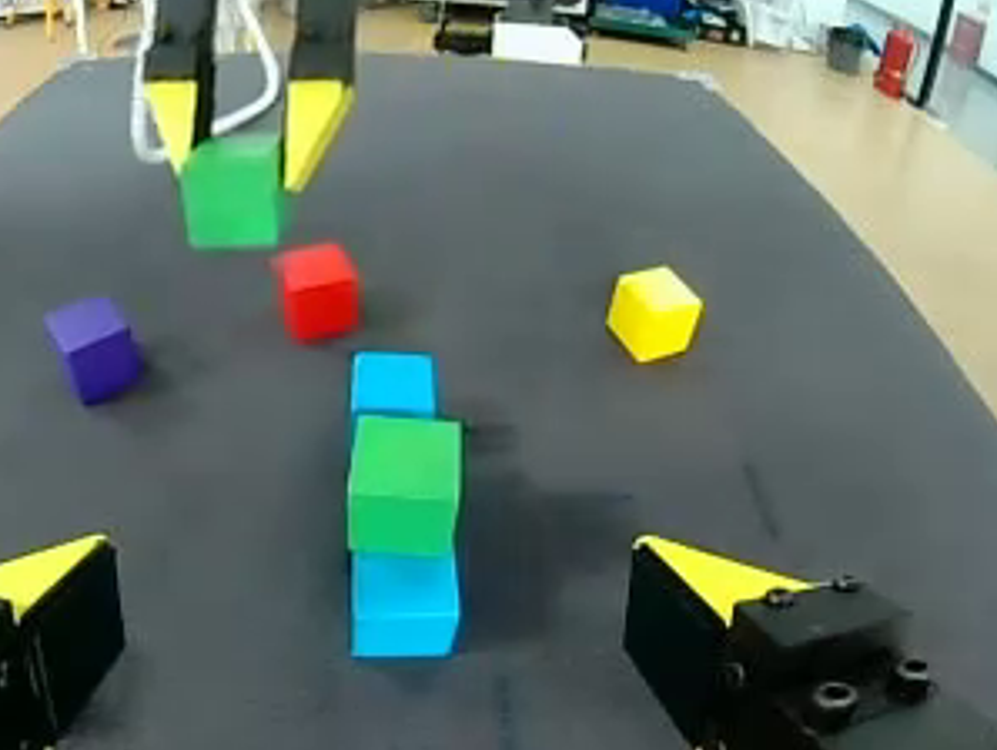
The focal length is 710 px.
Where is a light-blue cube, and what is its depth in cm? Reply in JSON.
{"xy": [403, 601], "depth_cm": 18.7}
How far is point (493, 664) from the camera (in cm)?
19.8
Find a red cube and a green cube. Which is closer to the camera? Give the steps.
Red cube: pixel (316, 272), depth: about 31.6 cm
Green cube: pixel (403, 473), depth: about 18.8 cm
Compare the depths: 18.8 < 31.6
Closer to the camera: green cube
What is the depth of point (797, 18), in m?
3.989
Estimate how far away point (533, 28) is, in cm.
245.5
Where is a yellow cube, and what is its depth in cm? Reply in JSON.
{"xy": [657, 309], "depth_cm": 30.5}
